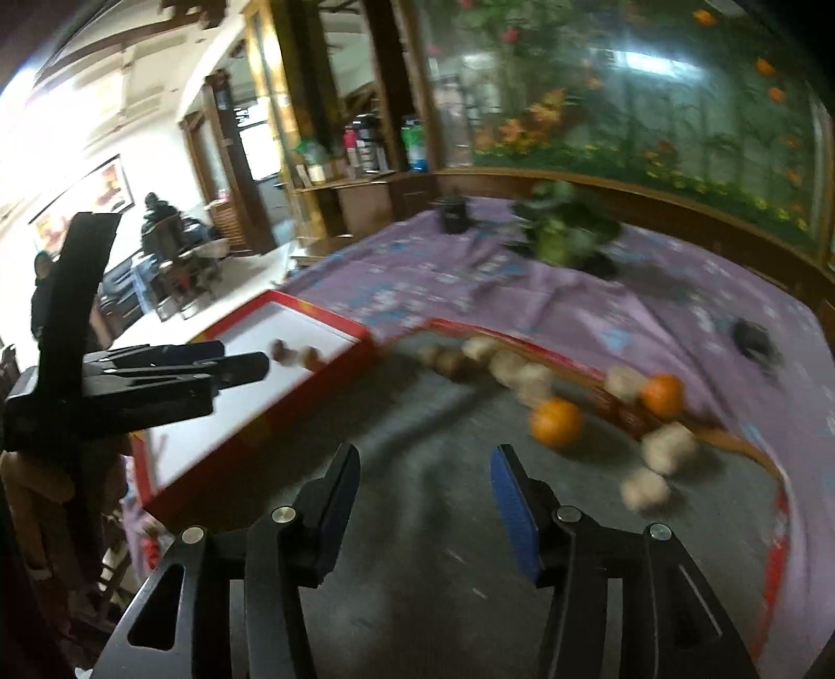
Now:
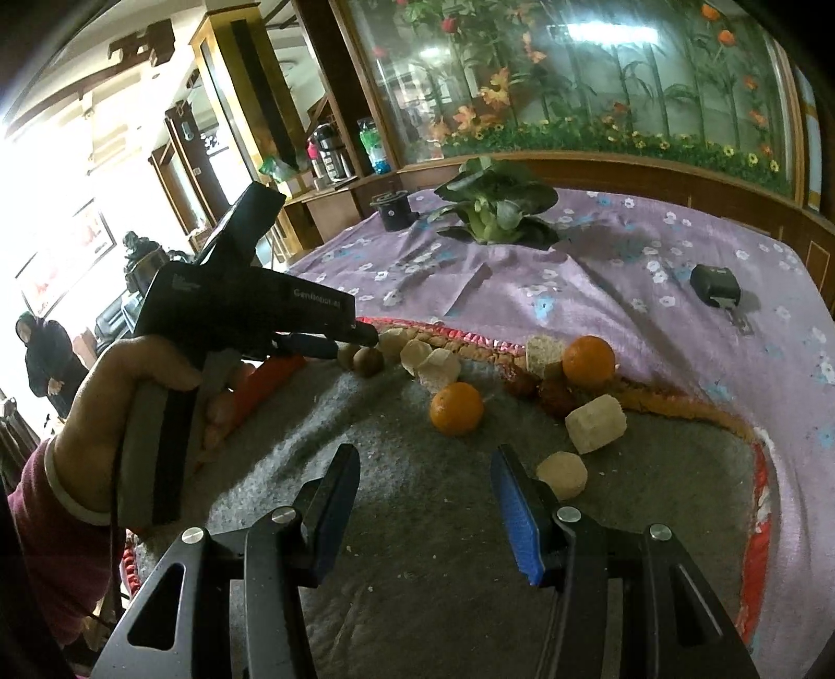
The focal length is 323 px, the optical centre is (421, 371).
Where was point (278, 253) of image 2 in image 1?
[301, 235]
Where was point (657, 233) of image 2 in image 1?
[700, 281]
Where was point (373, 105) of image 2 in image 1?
[423, 103]
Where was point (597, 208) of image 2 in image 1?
[648, 247]
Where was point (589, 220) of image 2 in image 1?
[642, 258]
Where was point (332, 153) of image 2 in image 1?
[372, 144]
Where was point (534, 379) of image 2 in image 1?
[617, 403]
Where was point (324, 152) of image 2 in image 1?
[362, 141]
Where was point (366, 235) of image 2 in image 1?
[421, 234]
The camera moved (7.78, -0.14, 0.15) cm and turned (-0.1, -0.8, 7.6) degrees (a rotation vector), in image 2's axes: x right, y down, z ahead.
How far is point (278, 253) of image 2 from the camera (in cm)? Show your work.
Match in image 1: (301, 235)
Lens distortion: too large to triangulate
Depth ≈ 216.1 cm
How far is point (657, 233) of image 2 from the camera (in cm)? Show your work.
Match in image 1: (700, 281)
Lens distortion: too large to triangulate
Depth ≈ 32.6 cm
